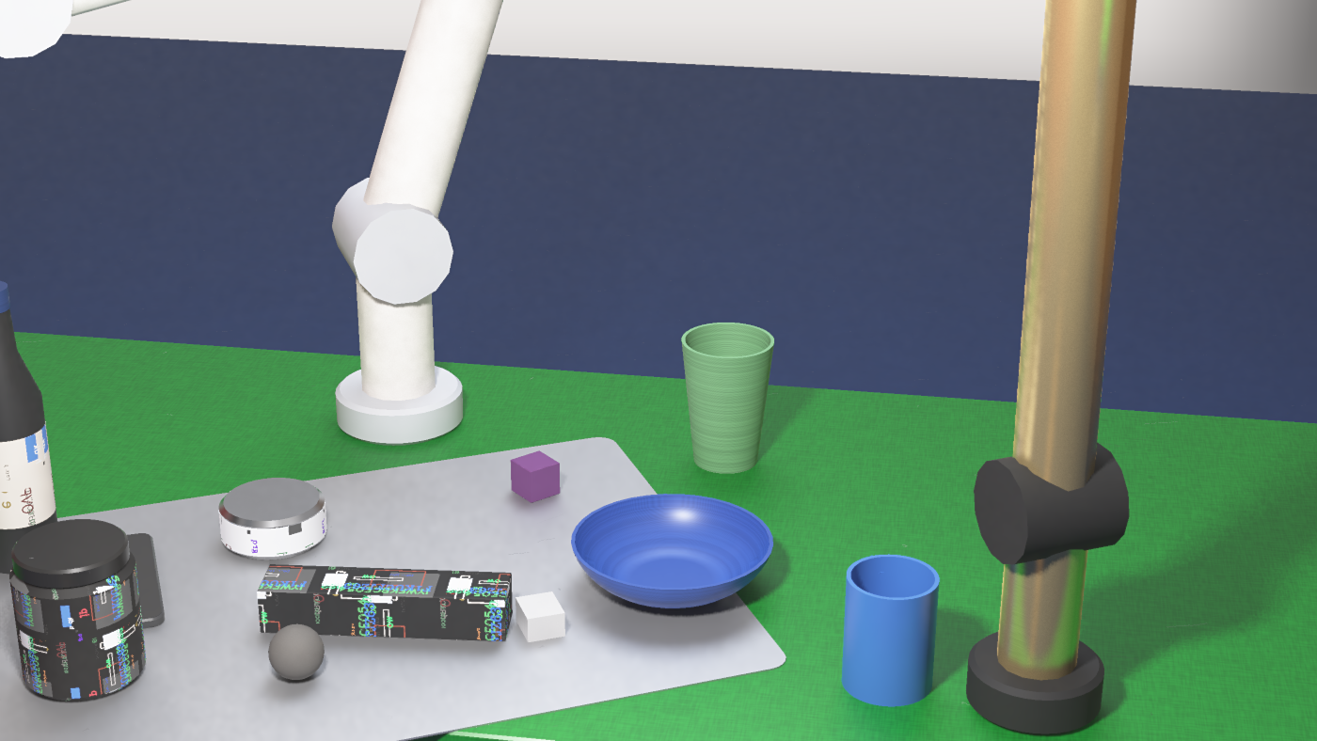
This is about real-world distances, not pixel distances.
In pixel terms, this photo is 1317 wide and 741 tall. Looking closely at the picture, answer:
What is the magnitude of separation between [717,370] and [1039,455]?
440 millimetres

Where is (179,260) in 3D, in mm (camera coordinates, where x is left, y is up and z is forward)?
(1049, 242, 4593)

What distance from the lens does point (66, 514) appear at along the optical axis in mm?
1751

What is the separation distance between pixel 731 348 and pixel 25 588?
2.166 feet

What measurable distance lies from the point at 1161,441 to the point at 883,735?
56.1 cm

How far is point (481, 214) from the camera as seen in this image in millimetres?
4875

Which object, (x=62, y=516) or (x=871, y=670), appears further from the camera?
(x=62, y=516)

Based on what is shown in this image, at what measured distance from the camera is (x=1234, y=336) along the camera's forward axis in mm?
4224

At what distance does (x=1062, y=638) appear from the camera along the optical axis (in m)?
1.446

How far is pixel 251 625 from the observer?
62.37 inches

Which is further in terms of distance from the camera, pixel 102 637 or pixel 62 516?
pixel 62 516

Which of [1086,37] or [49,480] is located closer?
[1086,37]

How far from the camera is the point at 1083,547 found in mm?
1423

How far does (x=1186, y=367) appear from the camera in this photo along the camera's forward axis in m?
4.079

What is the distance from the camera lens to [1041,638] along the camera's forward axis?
1.444 metres

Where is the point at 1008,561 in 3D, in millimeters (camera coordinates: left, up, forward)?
(-237, -129, 1418)

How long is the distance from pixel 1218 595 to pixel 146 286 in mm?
3216
